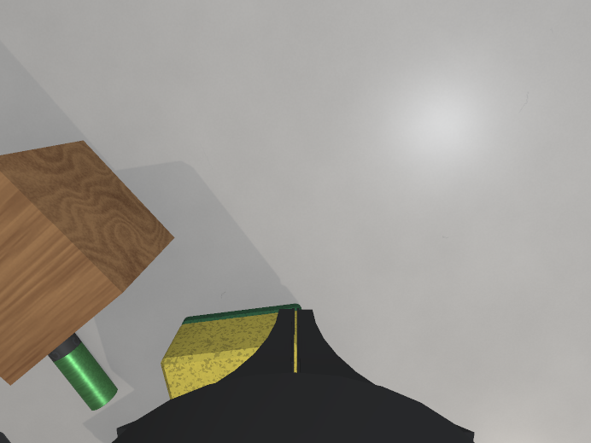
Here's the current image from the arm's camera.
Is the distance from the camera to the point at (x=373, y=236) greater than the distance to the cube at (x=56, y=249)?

yep

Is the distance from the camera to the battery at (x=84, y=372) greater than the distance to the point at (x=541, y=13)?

yep

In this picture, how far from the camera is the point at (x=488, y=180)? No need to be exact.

180 millimetres

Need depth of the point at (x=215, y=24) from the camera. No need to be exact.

165 millimetres

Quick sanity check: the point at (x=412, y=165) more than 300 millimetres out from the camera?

nope

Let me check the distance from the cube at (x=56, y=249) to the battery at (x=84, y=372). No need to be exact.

93 millimetres

